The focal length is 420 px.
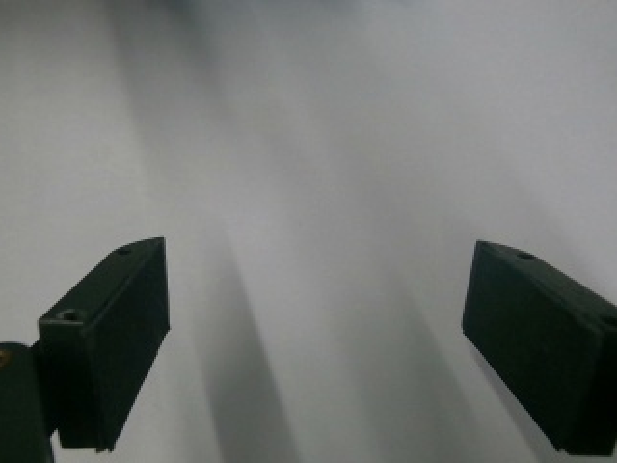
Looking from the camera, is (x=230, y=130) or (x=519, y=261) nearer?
(x=519, y=261)

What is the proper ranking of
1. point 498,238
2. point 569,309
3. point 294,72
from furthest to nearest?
1. point 294,72
2. point 498,238
3. point 569,309

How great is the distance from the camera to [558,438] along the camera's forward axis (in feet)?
0.233

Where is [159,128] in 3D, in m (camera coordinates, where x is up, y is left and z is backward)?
(0.042, 0.060, -0.165)

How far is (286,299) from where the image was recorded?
0.419ft

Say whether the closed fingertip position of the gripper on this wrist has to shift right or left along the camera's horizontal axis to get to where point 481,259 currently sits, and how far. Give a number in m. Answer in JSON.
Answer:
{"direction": "right", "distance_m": 0.036}

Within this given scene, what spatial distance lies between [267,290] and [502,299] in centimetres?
6.8

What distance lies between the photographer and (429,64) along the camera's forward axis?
168 millimetres

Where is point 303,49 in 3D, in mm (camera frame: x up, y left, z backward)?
(78, 2, -178)

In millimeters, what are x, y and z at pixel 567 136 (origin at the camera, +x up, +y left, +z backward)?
(32, -87, -147)

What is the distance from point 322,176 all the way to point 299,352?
0.061 m

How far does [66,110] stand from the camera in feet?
0.569

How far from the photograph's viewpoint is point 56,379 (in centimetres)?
6.1

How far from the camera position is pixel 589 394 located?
0.066m

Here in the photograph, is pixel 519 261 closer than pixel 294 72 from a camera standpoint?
Yes

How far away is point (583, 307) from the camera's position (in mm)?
69

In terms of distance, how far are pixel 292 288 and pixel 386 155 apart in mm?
59

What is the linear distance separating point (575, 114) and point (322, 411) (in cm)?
13.1

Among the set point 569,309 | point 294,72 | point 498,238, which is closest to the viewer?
point 569,309

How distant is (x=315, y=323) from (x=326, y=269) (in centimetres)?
1.7

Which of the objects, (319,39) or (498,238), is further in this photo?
(319,39)

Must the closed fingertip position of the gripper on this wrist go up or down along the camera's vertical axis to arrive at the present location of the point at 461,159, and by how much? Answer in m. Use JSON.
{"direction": "up", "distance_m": 0.031}

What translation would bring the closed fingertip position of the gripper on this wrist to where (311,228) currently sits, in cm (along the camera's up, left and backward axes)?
(0.8, -0.1, -2.6)

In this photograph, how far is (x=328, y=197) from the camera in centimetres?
14.4

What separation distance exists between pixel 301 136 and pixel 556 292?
105 mm

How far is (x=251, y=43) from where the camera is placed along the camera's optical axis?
0.601 feet

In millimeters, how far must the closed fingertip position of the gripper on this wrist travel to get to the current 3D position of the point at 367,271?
26
